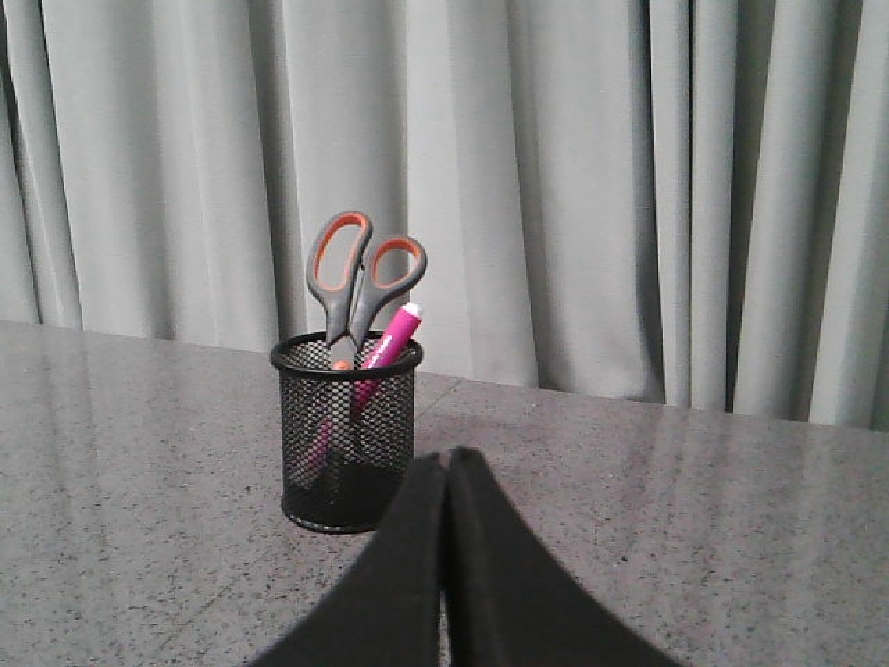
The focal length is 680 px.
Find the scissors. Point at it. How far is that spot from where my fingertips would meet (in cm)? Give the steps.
Where the fingertips would meet: pixel (453, 504), depth ~ 11.7 cm
Scissors: pixel (350, 318), depth ~ 44.4 cm
Ahead = object depth - fingertip depth = 44.4 - 11.7 = 32.7 cm
Right of the fingertips ~ -6.5 cm
Down from the fingertips ~ -3.2 cm
Distance = sqrt(ahead**2 + right**2 + down**2) = sqrt(32.7**2 + (-6.5)**2 + (-3.2)**2) = 33.5 cm
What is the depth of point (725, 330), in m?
0.59
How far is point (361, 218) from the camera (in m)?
0.47
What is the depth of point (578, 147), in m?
0.61
